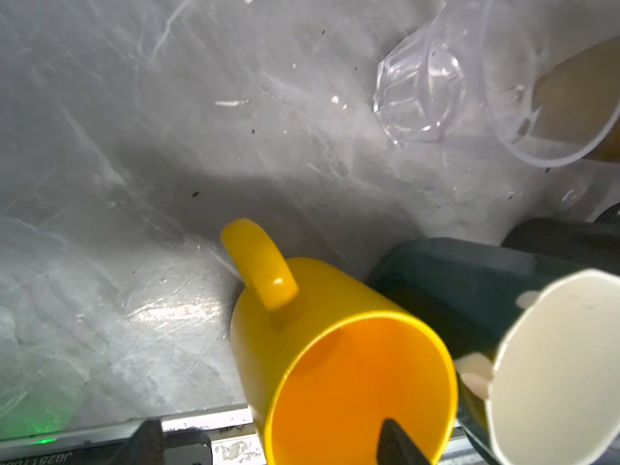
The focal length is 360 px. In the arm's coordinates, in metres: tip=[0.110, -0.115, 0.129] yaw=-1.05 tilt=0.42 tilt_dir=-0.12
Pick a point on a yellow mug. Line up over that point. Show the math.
Yellow mug: at (301, 317)
Going straight down, the gripper lands at: (214, 298)
Error right in the picture ≈ 0.022 m
Error up in the picture ≈ 0.017 m, after correcting for the viewing angle (in raw pixels, the point is below the landing spot)
Picture right, in the arm's axes = (cos(yaw), sin(yaw)) = (cos(-1.05), sin(-1.05)) = (0.498, -0.867)
Picture up, in the arm's axes = (-sin(yaw), cos(yaw)) = (0.867, 0.498)
Move = error right · picture right + error up · picture up = 0.022 · (0.498, -0.867) + 0.017 · (0.867, 0.498) = (0.026, -0.011) m
Target = tip + move = (0.110, -0.115) + (0.026, -0.011) = (0.136, -0.126) m
Length of the move = √(0.026² + (-0.011)²) = 0.028 m
Already lined up (within 0.02 m)? 0.028 ≥ 0.02, so no
